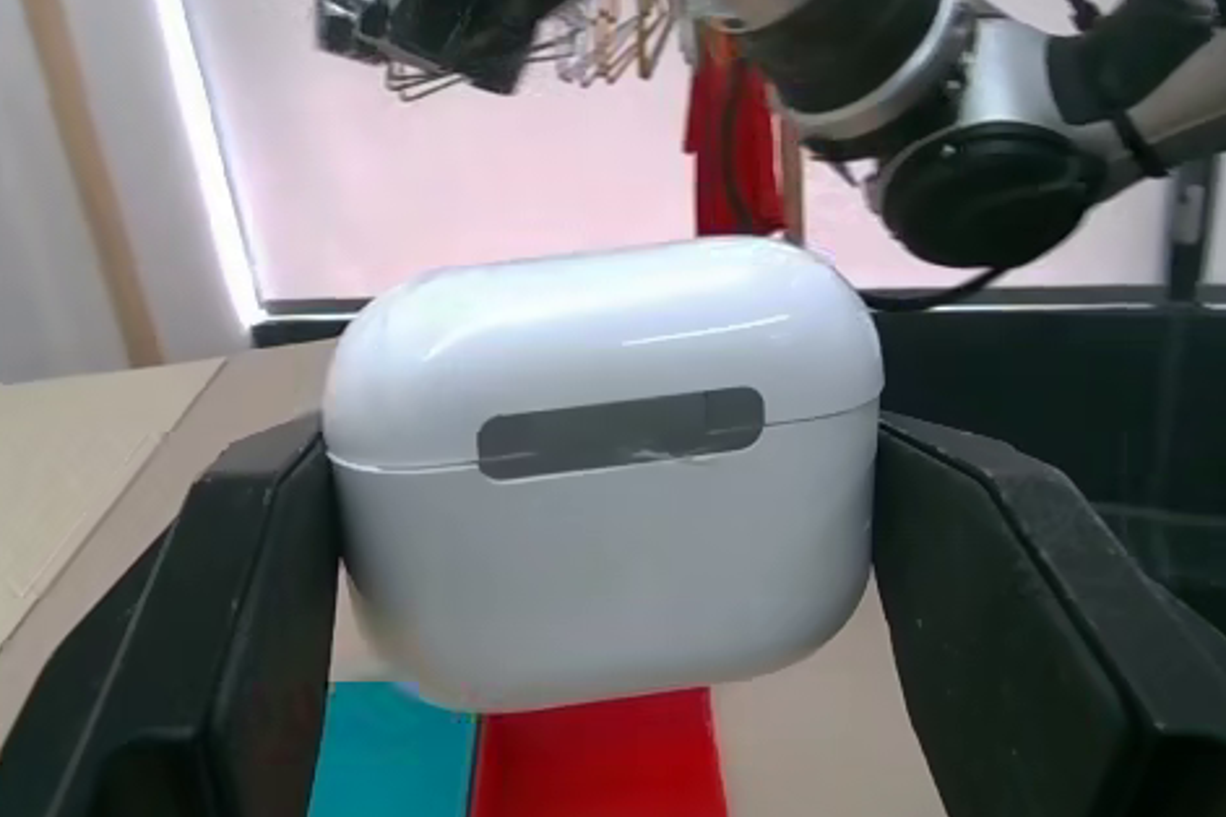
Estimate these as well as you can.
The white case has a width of five centimetres.
